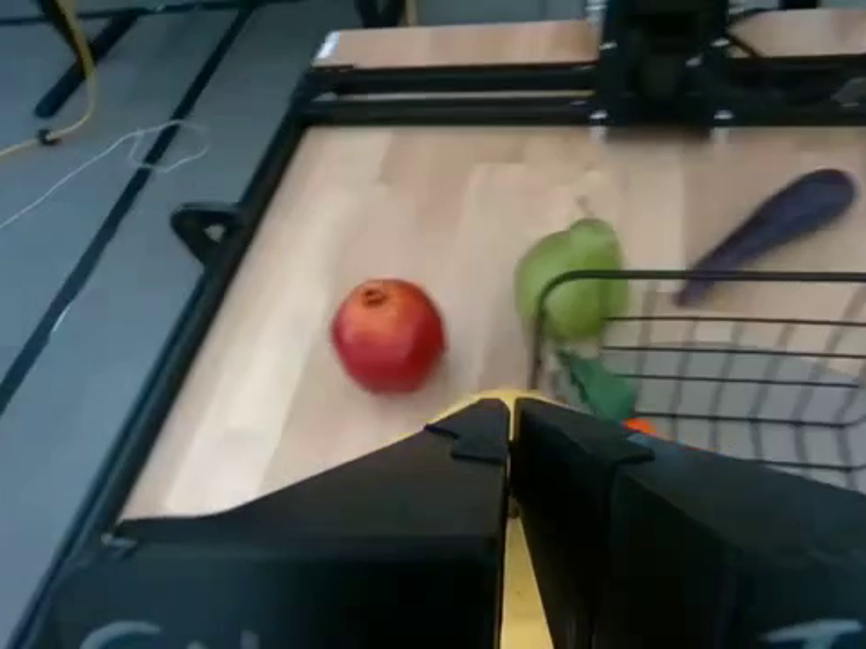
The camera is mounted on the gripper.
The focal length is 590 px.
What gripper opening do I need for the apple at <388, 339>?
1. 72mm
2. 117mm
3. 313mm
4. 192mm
1.
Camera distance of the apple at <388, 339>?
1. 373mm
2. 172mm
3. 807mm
1.
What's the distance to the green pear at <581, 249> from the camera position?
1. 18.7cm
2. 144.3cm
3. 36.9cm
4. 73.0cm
3.
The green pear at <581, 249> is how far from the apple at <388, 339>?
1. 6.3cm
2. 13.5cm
2.
